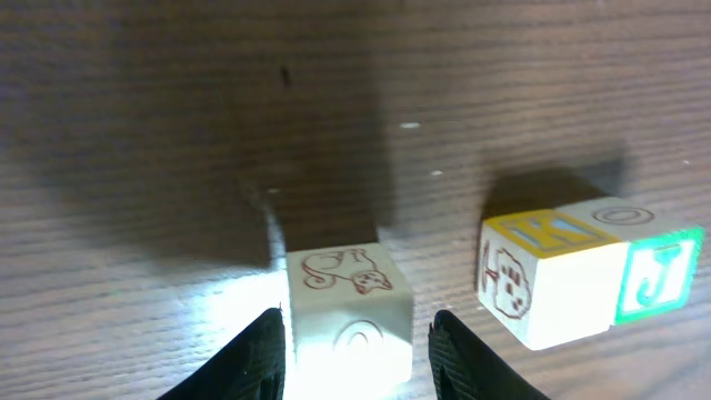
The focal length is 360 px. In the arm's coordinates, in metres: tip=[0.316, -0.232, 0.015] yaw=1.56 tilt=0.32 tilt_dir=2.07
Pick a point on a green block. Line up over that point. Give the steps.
Green block: at (662, 256)
Spot straight below the gripper: (354, 328)
Error right in the image ≈ 0.091 m
Error up in the image ≈ 0.014 m
Image right, in the arm's axes = (cos(yaw), sin(yaw)) = (cos(1.56), sin(1.56)) = (0.011, 1.000)
Image up, in the arm's axes = (-sin(yaw), cos(yaw)) = (-1.000, 0.011)
Move = error right × image right + error up × image up = 0.091 × (0.011, 1.000) + 0.014 × (-1.000, 0.011) = (-0.013, 0.091) m
Target = tip + move = (0.316, -0.232) + (-0.013, 0.091) = (0.303, -0.141) m
Distance to move = √((-0.013)² + 0.091²) = 0.092 m
Already lined up (within 0.02 m)? 0.092 ≥ 0.02, so no
